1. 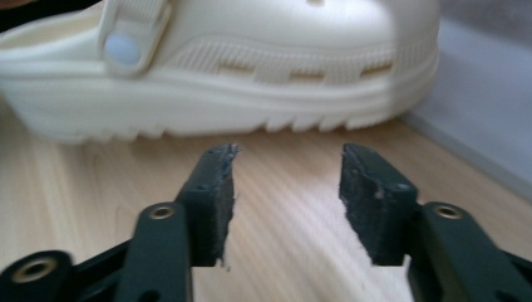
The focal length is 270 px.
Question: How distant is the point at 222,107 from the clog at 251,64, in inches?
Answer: 1.3

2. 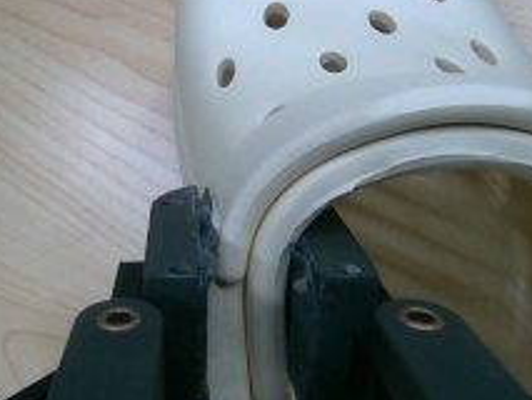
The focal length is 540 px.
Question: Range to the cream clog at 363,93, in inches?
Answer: 3.6

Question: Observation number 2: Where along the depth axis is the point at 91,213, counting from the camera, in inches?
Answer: 7.5

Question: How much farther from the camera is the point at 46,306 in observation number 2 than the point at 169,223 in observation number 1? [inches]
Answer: 4.3

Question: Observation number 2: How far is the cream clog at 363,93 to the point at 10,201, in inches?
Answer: 6.0

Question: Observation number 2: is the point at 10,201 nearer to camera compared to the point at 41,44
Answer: Yep.

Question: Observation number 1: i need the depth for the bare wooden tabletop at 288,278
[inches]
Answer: 5.9

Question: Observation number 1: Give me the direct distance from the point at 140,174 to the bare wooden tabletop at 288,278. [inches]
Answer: 5.2

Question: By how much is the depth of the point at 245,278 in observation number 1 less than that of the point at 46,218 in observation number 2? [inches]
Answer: 1.4

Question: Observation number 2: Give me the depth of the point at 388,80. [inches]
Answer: 3.7

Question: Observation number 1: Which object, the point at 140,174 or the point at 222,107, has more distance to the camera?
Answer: point at 140,174

